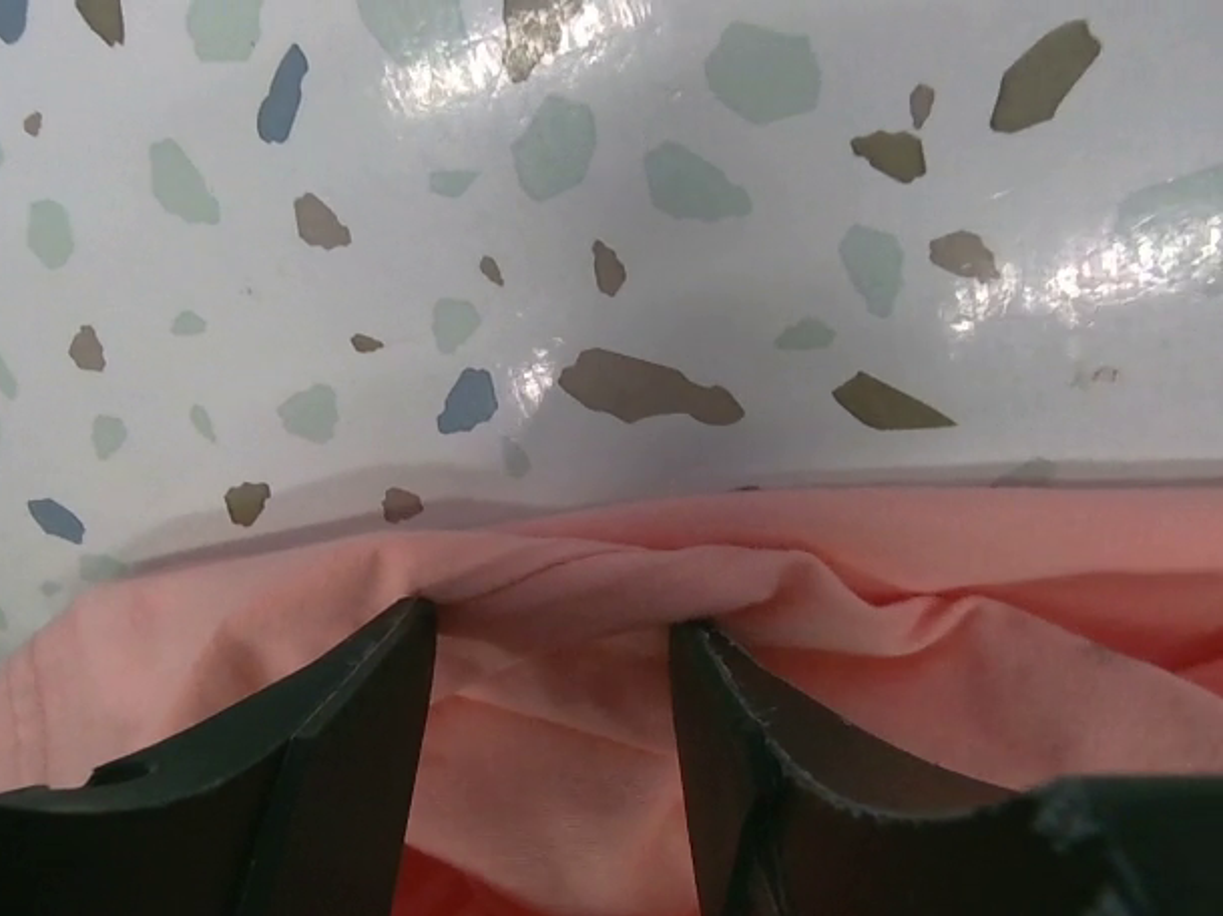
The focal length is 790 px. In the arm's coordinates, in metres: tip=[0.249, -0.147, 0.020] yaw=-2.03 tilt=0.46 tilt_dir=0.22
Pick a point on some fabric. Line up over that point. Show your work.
Fabric: pixel (1025, 637)
Going straight down, the gripper lands at: (550, 617)
Error right in the image ≈ 0.081 m
Error up in the image ≈ 0.013 m, ignoring height (the point only appears below the landing spot because of the viewpoint)
Image right, in the arm's axes = (cos(yaw), sin(yaw)) = (cos(-2.03), sin(-2.03)) = (-0.443, -0.896)
Image up, in the arm's axes = (-sin(yaw), cos(yaw)) = (0.896, -0.443)
Move = error right · image right + error up · image up = 0.081 · (-0.443, -0.896) + 0.013 · (0.896, -0.443) = (-0.024, -0.078) m
Goal = tip + move = (0.249, -0.147) + (-0.024, -0.078) = (0.225, -0.225) m
Length of the move = √((-0.024)² + (-0.078)²) = 0.082 m
Lined up already (within 0.02 m)? 0.082 ≥ 0.02, so no
